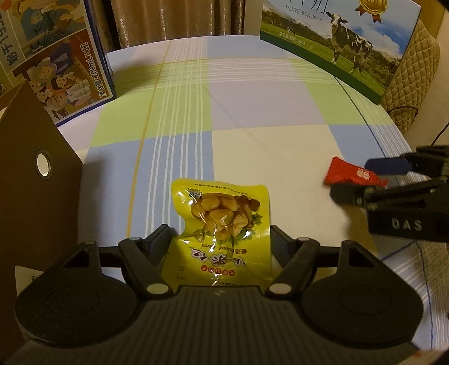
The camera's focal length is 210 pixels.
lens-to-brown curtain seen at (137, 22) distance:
93.7 cm
